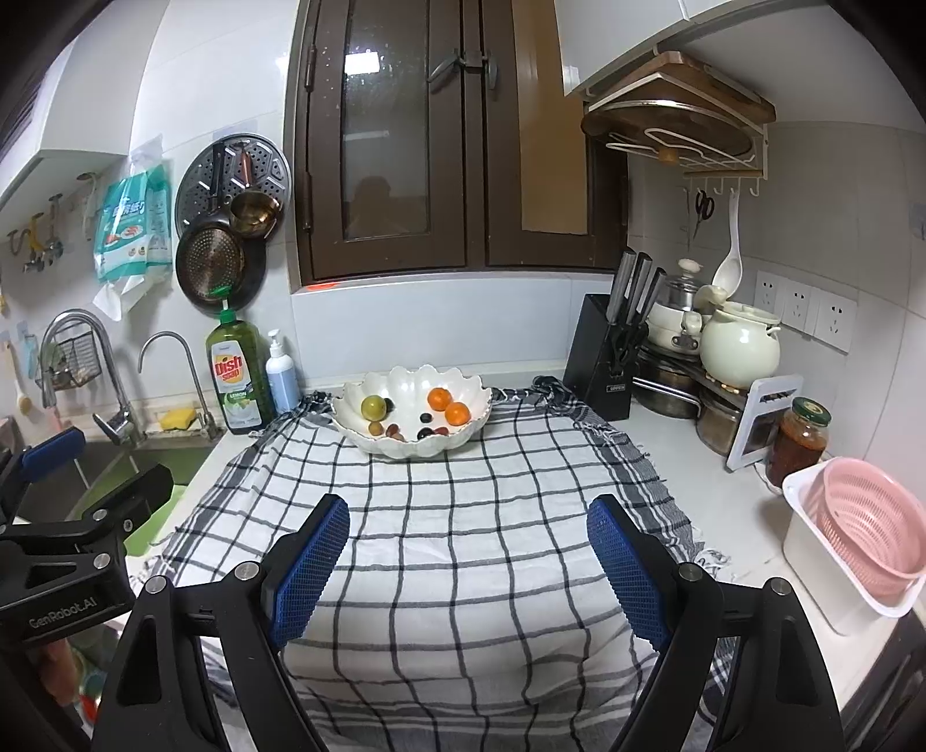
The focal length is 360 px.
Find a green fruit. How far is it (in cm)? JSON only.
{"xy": [374, 405], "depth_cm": 64.7}
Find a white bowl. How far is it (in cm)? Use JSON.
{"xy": [406, 387], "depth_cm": 73.0}
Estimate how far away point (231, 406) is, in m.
0.599
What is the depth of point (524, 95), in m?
0.588
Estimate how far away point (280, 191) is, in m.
0.542
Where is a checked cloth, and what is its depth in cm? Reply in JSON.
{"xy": [467, 622], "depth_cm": 30.6}
